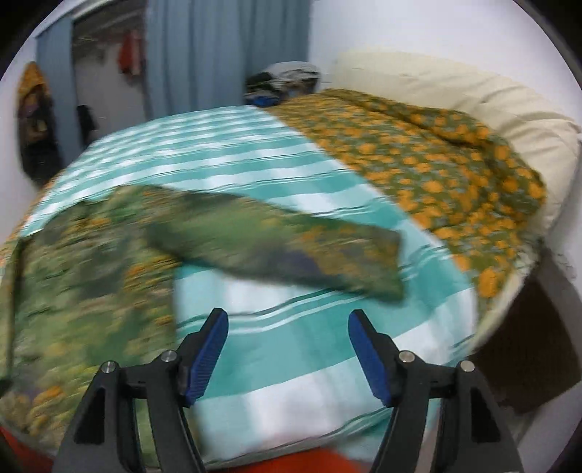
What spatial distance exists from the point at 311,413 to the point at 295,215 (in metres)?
0.295

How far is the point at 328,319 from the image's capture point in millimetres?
266

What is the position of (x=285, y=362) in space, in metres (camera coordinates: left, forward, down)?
(0.001, 0.224, 0.119)

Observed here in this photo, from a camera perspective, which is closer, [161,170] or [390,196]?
[390,196]

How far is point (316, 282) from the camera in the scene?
29.4cm

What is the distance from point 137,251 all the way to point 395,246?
0.412 metres

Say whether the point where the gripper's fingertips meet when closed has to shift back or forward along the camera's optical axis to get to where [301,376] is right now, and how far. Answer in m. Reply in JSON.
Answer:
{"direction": "forward", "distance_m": 0.082}

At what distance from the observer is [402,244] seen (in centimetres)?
34.4

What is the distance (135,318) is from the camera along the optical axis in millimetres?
216

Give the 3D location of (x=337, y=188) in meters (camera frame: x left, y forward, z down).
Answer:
(-0.119, 0.508, -0.149)

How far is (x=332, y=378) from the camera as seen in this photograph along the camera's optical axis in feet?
0.684

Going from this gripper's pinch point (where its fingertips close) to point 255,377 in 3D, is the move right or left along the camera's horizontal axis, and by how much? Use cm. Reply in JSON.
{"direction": "left", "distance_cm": 3.4}

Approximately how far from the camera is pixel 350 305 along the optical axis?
0.280 m

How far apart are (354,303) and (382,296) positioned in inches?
1.53

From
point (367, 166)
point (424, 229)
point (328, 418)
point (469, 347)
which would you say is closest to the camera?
point (328, 418)

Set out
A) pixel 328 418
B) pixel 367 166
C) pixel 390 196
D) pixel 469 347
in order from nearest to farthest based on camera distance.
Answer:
pixel 328 418, pixel 469 347, pixel 390 196, pixel 367 166

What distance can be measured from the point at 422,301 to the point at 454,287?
0.205 ft

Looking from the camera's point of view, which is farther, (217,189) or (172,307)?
(217,189)

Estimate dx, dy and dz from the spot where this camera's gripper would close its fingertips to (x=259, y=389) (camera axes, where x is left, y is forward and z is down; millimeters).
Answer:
(29, 70, 105)

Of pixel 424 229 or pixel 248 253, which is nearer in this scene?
pixel 248 253

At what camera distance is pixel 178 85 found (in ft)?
5.173

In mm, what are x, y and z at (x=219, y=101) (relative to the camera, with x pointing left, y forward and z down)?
(654, 1767, -1466)

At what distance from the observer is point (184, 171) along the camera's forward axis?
58.6cm

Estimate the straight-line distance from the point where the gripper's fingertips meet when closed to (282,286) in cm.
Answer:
17.6

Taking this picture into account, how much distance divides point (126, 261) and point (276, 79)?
2.211 m

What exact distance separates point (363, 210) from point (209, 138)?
73.0cm

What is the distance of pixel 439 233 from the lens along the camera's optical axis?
1.211ft
